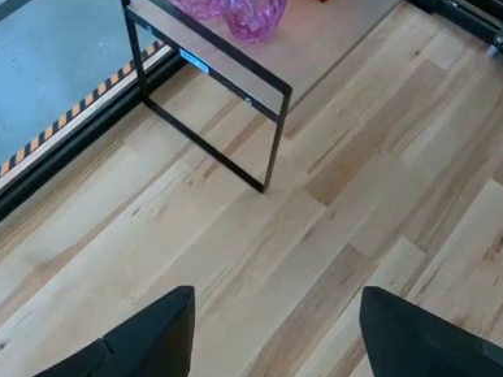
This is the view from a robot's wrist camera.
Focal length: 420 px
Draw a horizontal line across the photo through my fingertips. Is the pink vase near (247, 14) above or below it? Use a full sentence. In the photo, the pink vase near (247, 14) is above the fingertips.
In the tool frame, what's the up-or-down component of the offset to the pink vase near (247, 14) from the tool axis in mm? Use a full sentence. In the wrist view, the vertical jog that puts the tool tip in line with the pink vase near (247, 14) is 110mm up.
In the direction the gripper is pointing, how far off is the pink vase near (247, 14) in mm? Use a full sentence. The approach depth from the fingertips to the pink vase near (247, 14) is about 325mm.
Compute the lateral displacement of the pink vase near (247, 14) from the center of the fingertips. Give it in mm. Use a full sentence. Laterally, the pink vase near (247, 14) lies away from the gripper tips by 10mm left.
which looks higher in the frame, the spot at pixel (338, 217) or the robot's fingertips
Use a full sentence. In the frame, the spot at pixel (338, 217) appears higher than the robot's fingertips.
